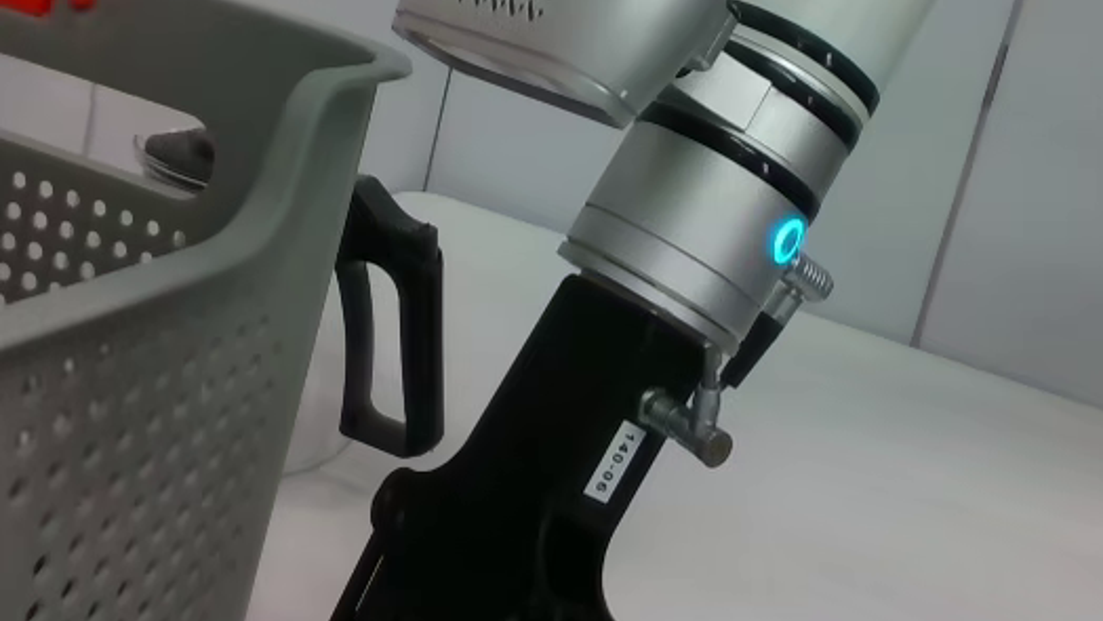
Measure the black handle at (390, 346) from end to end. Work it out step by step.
Physical size: about 10.5 cm
Edge pixels: (386, 189), (393, 452)
Size in the image = sqrt((393 - 386)^2 + (452 - 189)^2) = 263 px
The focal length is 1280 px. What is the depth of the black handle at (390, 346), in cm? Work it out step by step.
Depth = focal length * physical size / size in the image = 1280 * 10.5 / 263 = 51.1 cm
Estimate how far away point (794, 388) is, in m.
0.759
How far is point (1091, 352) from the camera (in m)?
0.874
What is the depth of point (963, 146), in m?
0.886
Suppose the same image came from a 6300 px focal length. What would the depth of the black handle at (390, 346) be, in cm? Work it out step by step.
Depth = focal length * physical size / size in the image = 6300 * 10.5 / 263 = 251.5 cm
